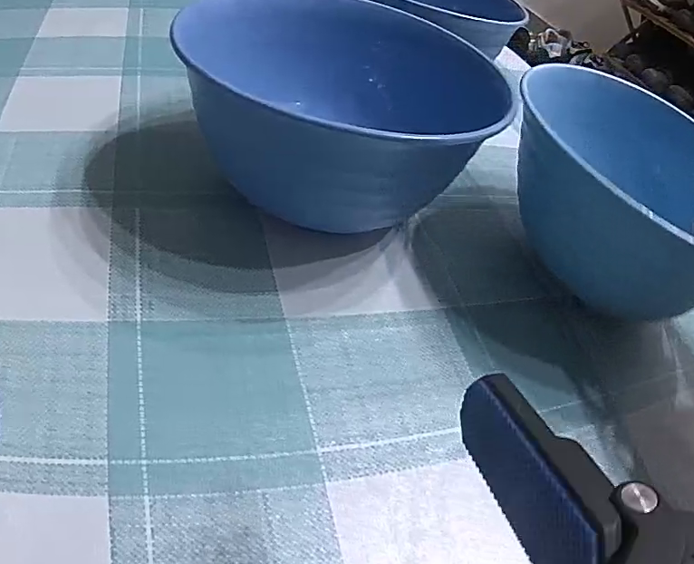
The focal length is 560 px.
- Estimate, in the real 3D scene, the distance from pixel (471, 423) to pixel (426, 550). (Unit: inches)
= 3.6
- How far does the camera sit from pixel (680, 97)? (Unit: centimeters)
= 139.3
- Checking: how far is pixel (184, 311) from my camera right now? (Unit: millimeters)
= 223
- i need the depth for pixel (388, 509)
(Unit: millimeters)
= 187
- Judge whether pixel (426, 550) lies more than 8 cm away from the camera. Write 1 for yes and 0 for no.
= 1
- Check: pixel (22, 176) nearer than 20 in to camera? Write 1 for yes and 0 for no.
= 1
